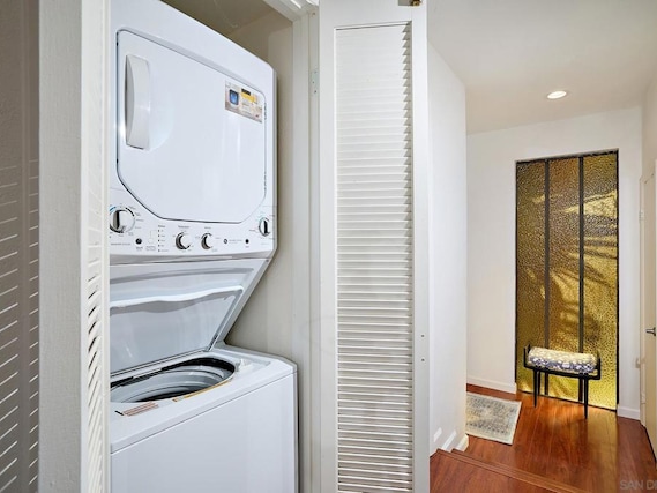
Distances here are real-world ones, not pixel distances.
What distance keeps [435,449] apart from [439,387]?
0.36 metres

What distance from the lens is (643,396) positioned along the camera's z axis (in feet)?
9.26

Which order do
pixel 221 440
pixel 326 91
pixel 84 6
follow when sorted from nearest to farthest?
1. pixel 84 6
2. pixel 221 440
3. pixel 326 91

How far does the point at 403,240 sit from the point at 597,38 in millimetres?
1864

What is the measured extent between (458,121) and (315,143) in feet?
5.89

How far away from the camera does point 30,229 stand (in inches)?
16.8

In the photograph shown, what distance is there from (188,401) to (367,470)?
0.67m

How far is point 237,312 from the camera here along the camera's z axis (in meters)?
1.49

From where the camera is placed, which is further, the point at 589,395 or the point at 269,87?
the point at 589,395

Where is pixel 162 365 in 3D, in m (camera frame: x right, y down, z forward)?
(-0.58, 0.41, 1.30)

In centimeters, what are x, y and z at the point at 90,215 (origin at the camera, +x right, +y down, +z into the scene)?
(-32, -4, 50)

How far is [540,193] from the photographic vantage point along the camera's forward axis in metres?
3.48

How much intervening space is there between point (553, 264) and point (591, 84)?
5.30ft

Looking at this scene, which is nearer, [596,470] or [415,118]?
[415,118]

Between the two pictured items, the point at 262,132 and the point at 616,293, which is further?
the point at 616,293

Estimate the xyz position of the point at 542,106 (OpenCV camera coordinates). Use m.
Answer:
(1.79, -1.17, 3.00)

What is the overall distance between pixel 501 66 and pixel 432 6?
2.79ft

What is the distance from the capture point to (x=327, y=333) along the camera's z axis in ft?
4.24

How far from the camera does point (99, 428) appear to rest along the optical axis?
2.20 feet

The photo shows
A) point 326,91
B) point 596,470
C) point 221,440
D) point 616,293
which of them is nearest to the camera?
point 221,440

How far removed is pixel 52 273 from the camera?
403 mm

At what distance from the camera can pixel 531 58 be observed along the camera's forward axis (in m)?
2.22

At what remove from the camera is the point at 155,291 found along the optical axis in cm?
114
